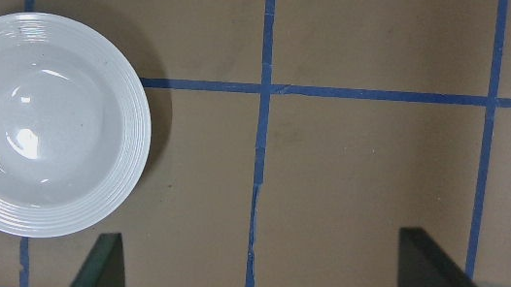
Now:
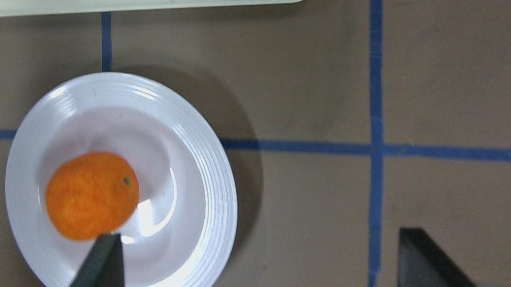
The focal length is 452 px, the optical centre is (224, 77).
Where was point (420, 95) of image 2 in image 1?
[300, 47]
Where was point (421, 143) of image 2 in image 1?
[298, 85]
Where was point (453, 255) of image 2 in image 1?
[316, 171]
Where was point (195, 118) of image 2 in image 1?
[117, 57]
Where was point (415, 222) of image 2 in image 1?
[290, 145]
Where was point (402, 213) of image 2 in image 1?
[282, 138]
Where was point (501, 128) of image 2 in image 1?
[356, 74]
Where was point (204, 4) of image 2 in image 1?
out of view
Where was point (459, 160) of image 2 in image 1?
[326, 98]
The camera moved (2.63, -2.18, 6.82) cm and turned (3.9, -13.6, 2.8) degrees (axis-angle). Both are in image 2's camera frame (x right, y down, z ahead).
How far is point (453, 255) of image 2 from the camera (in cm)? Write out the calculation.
Match in image 1: (316, 171)
Lens distortion: small
With the camera's turn undone = (316, 171) rotated by (-3.9, 13.6, -2.8) degrees = (445, 205)
Shift in y = 205 − 255 = -50 px
Pixels from centre = 205 − 77 = 128 px
Depth = (focal length × move down − pixels from centre × move ahead) / shift = (452 × (-2.18) − 128 × 6.82) / (-50) = (-985.36 − 872.96) / (-50) = -1858.32 / (-50) = 37.2 cm
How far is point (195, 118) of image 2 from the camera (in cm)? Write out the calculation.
Match in image 1: (117, 57)
Lens distortion: small
With the camera's turn undone = (117, 57) rotated by (-3.9, 13.6, -2.8) degrees = (226, 91)
Shift in x = 226 − 195 = 31 px
Pixels from centre = 226 − 224 = 2 px
Depth = (focal length × move right − pixels from centre × move ahead) / shift = (452 × 2.63 − 2 × 6.82) / 31 = (1188.76 − 13.64) / 31 = 1175.12 / 31 = 37.9 cm
